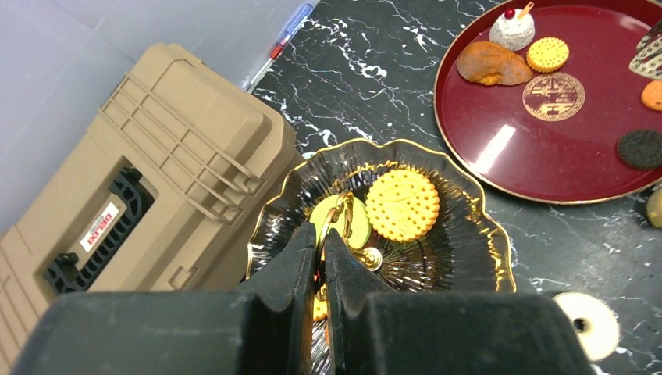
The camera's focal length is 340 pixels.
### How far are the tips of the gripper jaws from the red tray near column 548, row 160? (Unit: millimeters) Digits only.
402

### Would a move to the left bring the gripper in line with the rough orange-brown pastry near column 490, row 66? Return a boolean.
False

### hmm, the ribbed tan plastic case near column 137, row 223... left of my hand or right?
left

